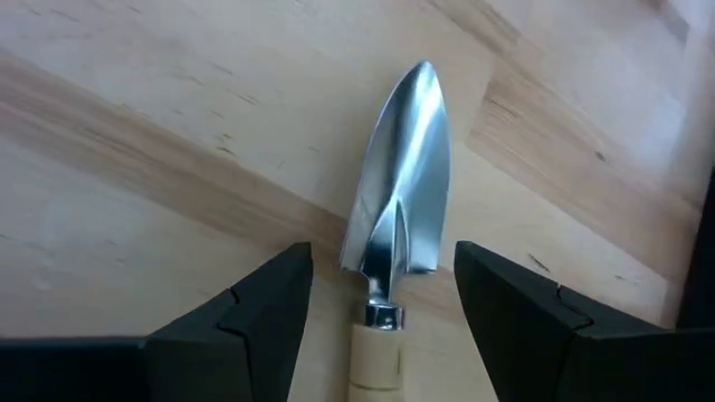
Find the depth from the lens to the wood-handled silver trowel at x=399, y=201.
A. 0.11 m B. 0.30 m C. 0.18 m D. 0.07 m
A. 0.11 m

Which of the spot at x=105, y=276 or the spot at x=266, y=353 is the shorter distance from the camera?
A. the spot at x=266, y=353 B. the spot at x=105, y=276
A. the spot at x=266, y=353

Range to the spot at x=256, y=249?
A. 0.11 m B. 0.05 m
A. 0.11 m

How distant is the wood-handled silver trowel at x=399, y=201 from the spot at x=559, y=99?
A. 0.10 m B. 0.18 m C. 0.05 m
A. 0.10 m

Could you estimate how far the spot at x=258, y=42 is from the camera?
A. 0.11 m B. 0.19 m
A. 0.11 m

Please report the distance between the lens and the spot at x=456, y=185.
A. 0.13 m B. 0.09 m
A. 0.13 m

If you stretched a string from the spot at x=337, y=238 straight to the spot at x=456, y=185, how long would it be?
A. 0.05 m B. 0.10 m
A. 0.05 m

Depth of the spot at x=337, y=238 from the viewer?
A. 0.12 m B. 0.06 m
A. 0.12 m

